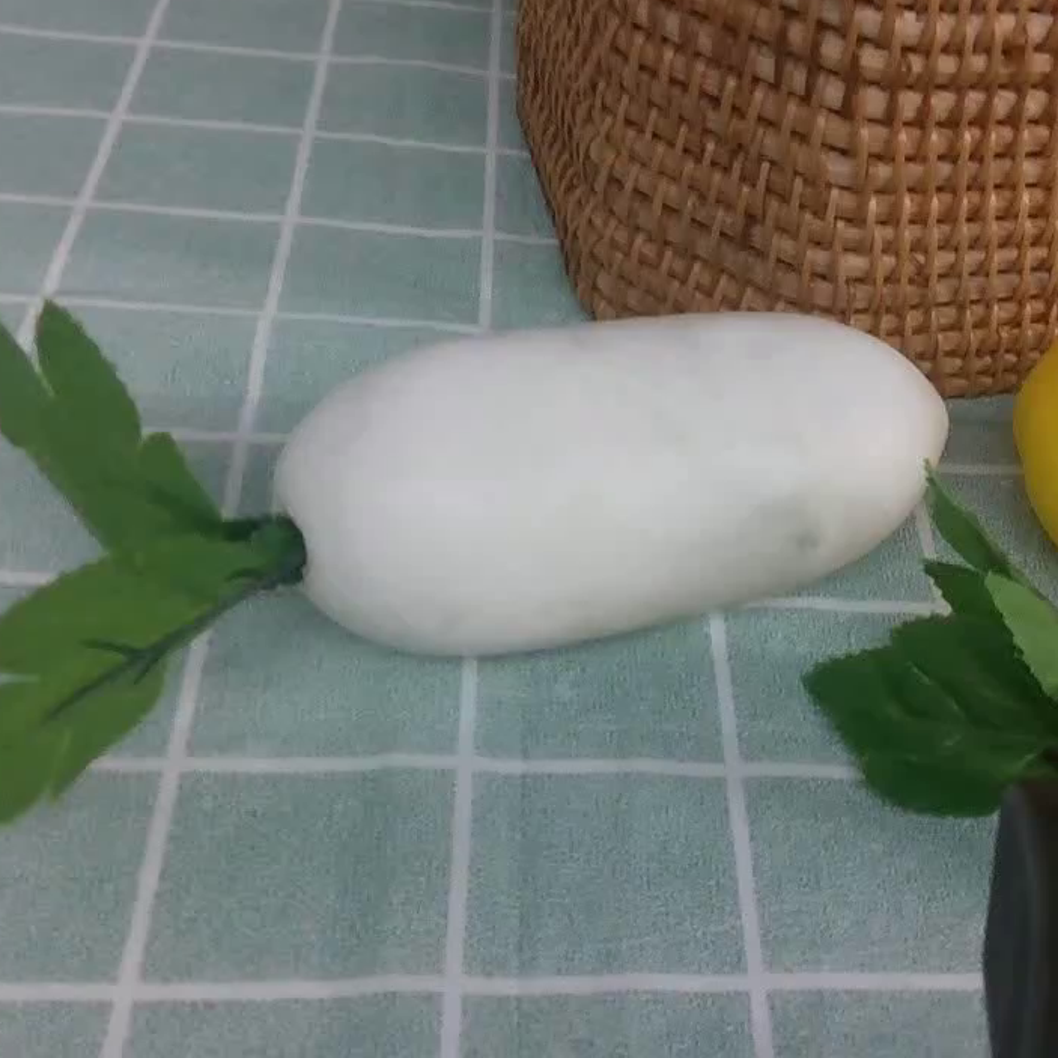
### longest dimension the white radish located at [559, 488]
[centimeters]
around 12.2 centimeters

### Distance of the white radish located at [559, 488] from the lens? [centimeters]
around 22.4 centimeters

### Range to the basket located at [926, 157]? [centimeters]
around 27.1 centimeters

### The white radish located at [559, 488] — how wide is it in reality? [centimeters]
around 5.6 centimeters

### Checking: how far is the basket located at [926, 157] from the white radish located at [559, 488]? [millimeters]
around 107 millimeters

